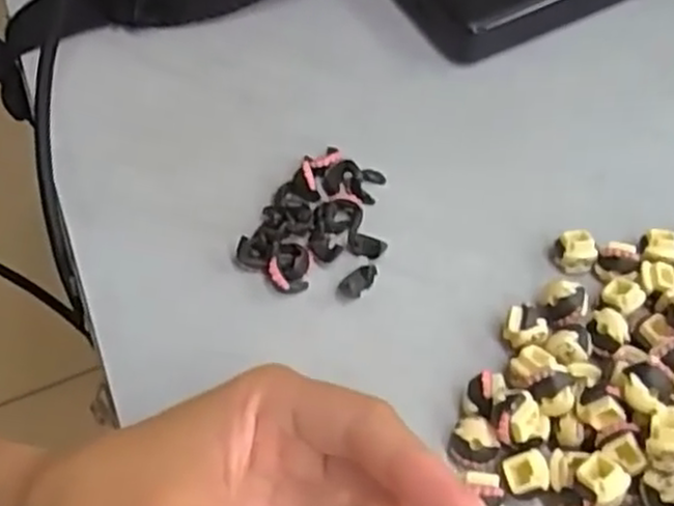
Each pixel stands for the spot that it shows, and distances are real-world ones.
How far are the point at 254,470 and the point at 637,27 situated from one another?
288 mm

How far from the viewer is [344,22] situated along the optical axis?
0.374 meters

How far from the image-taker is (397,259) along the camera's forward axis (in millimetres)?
298

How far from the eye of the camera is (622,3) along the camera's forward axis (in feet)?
1.230

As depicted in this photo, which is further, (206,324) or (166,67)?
(166,67)

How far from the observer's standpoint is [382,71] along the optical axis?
35.9 centimetres

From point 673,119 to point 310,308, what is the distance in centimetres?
19.1

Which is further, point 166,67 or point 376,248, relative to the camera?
point 166,67

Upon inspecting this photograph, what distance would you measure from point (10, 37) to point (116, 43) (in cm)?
5.4

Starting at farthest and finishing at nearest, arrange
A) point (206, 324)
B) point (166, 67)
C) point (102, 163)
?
point (166, 67), point (102, 163), point (206, 324)

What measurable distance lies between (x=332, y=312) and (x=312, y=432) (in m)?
0.094

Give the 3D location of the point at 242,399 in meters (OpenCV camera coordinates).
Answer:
(-0.026, 0.040, 0.211)

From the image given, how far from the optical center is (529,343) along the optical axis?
270mm

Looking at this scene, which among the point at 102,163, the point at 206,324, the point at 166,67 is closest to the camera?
the point at 206,324

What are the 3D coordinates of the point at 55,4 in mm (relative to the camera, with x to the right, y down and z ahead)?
(-132, -117, 370)

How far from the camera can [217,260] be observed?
0.999 ft

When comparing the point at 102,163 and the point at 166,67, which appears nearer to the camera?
the point at 102,163

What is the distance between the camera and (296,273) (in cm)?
29.3

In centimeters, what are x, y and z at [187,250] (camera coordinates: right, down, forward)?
(-5.9, -0.1, 30.8)

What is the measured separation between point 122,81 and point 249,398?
0.656 feet

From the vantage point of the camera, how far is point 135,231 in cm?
31.2

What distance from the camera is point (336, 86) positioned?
354mm

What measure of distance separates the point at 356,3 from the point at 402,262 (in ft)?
0.503
